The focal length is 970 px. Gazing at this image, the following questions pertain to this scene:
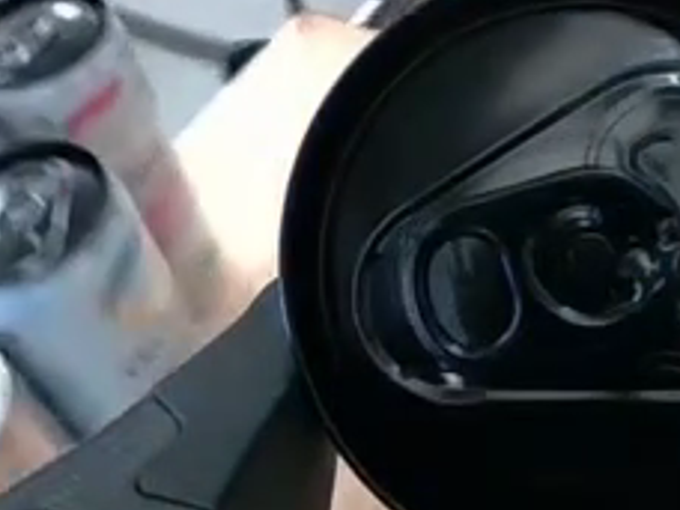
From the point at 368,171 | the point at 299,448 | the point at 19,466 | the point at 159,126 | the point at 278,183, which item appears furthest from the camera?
the point at 278,183

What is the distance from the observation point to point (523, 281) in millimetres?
87

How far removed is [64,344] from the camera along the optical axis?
0.286 meters

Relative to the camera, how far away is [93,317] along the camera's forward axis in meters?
0.283

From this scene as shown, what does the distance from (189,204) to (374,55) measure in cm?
30.3

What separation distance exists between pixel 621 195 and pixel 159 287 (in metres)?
0.228

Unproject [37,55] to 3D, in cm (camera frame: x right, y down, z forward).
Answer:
(-10.2, -6.8, 33.4)

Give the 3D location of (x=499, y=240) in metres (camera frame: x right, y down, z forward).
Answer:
(0.015, -0.001, 0.087)

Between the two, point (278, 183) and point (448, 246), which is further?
point (278, 183)

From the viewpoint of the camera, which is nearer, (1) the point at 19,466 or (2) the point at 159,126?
(1) the point at 19,466

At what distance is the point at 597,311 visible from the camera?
86mm

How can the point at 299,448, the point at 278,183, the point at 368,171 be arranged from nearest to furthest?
1. the point at 299,448
2. the point at 368,171
3. the point at 278,183

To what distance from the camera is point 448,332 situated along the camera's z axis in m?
0.089

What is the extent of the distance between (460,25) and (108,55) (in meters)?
0.261

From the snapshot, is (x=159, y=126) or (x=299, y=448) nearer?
(x=299, y=448)

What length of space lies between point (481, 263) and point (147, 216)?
29.9 centimetres

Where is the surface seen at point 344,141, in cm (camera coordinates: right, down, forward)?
(0.1, -1.1, 9.3)

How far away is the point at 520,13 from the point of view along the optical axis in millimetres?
89

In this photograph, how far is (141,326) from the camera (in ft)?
0.973

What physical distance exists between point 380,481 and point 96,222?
208 millimetres

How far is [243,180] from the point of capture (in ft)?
1.640

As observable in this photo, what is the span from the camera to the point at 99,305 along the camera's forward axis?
281 millimetres

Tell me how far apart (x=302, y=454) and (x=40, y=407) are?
23.2 cm
